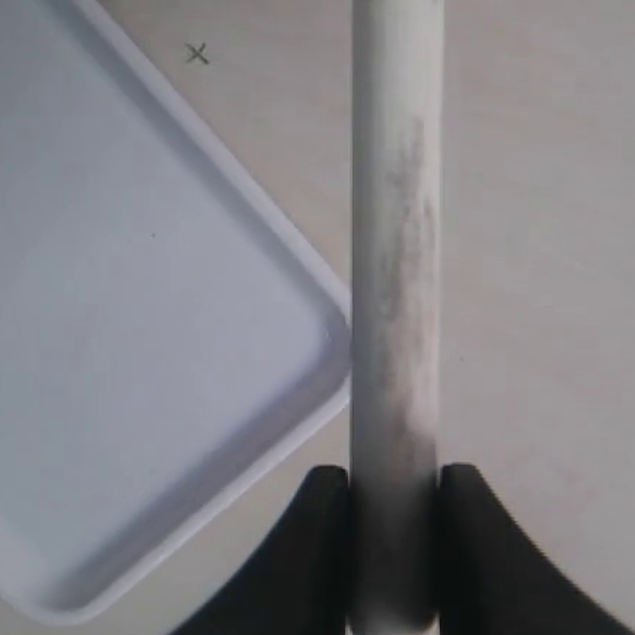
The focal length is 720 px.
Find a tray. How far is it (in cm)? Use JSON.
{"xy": [318, 366], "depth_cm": 26.5}
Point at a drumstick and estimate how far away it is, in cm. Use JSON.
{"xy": [396, 292], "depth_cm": 10.3}
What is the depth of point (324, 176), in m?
0.254
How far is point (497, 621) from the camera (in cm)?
7.3
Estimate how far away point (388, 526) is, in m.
0.104
